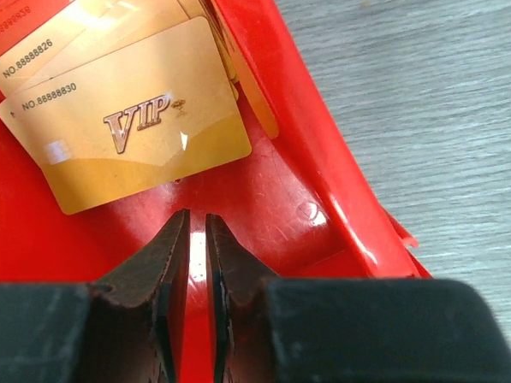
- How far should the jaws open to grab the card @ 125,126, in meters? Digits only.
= 0.054
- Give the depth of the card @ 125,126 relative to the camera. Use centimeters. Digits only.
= 14.6
